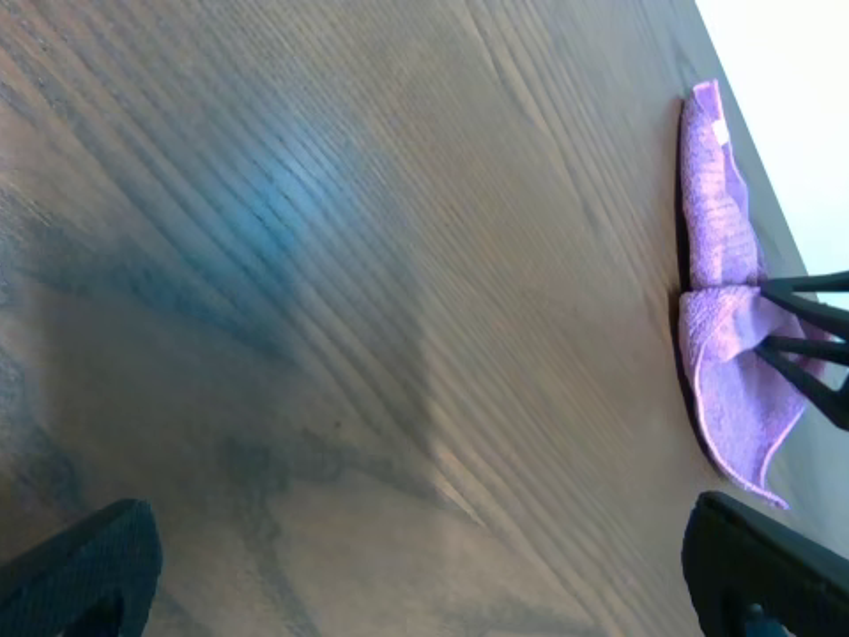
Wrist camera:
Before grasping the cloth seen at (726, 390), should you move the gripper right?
Yes

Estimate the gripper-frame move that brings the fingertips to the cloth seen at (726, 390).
Right 0.226 m, then down 0.153 m, then forward 0.277 m

